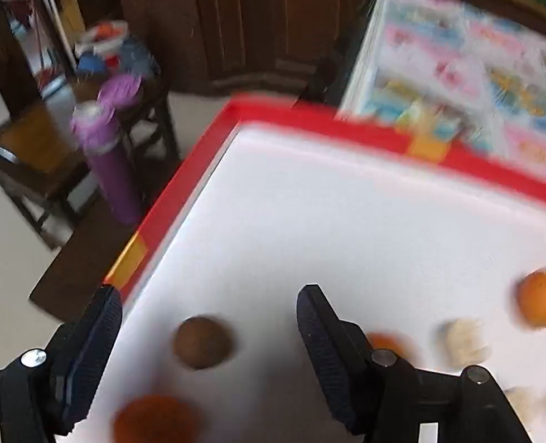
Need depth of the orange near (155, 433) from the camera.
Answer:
10.5 centimetres
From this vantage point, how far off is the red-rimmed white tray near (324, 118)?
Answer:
22.1 centimetres
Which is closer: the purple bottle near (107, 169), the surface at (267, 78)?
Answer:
the purple bottle near (107, 169)
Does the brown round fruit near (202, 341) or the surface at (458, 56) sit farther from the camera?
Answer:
the surface at (458, 56)
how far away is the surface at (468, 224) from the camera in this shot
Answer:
19.8 centimetres
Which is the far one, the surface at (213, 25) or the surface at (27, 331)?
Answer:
the surface at (213, 25)
